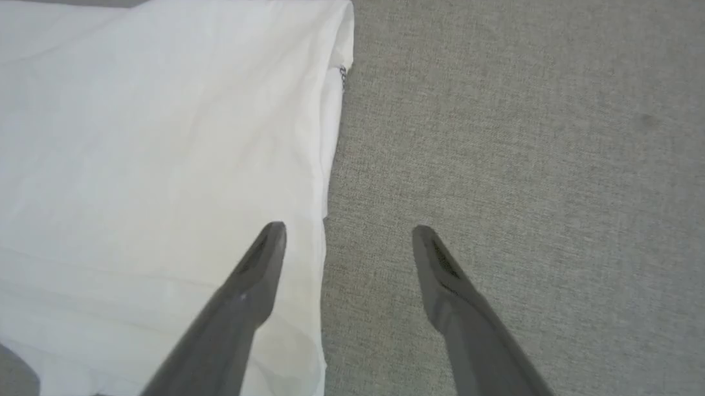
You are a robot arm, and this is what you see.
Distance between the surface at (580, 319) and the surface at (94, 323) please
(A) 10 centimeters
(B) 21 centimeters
B

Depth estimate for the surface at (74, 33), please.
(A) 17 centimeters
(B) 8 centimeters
A

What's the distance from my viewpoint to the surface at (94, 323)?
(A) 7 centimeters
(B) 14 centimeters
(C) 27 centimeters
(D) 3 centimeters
B

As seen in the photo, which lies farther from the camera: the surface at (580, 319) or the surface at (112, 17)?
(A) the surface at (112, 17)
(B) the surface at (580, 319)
A

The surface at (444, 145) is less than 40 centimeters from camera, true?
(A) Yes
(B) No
A

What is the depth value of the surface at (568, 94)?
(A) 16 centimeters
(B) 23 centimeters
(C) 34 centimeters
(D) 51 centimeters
A

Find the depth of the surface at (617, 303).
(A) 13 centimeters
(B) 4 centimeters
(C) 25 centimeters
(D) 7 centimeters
A

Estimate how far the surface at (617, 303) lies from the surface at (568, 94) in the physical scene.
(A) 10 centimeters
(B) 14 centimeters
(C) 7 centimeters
A

